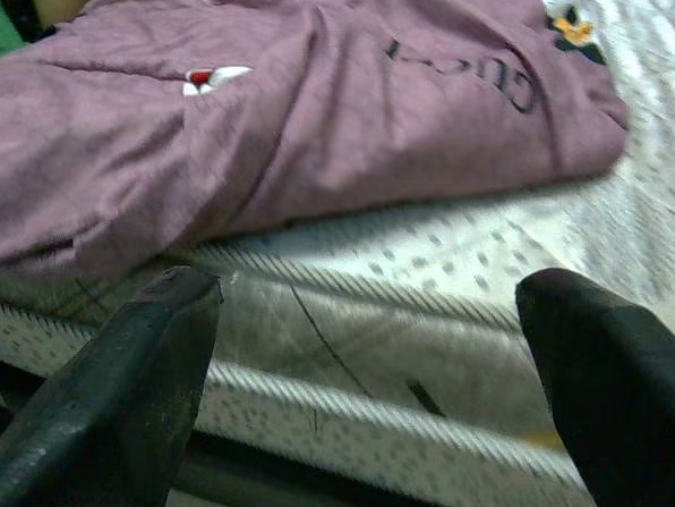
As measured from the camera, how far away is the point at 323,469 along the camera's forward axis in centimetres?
34.9

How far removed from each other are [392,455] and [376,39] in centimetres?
24.2

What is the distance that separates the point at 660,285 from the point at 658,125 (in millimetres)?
172

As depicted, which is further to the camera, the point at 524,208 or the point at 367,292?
the point at 524,208

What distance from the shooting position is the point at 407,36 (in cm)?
28.0

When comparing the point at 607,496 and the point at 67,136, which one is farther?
the point at 67,136

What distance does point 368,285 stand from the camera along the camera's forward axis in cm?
24.2

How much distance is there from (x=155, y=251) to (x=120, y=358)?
0.162 metres

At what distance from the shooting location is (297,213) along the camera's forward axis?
0.234 metres

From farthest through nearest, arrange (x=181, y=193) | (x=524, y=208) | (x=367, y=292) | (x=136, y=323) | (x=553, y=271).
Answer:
(x=524, y=208) → (x=367, y=292) → (x=181, y=193) → (x=553, y=271) → (x=136, y=323)

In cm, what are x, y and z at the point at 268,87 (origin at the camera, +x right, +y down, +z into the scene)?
(-3.2, -7.7, 21.6)

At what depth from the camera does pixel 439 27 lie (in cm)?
29.0

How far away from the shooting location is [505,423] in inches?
9.37

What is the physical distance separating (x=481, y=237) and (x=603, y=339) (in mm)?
203

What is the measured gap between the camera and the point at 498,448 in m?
0.246

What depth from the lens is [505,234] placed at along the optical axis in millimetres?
271

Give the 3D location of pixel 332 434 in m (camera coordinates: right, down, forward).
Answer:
(-0.004, 0.112, 0.287)

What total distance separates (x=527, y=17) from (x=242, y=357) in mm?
374

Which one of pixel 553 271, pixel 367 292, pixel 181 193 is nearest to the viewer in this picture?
pixel 553 271

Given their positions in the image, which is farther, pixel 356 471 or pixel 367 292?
pixel 356 471

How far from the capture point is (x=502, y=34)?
0.272m

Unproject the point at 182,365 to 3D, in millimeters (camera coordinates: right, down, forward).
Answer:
(-26, 19, 77)

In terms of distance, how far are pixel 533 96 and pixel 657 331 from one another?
0.751 feet
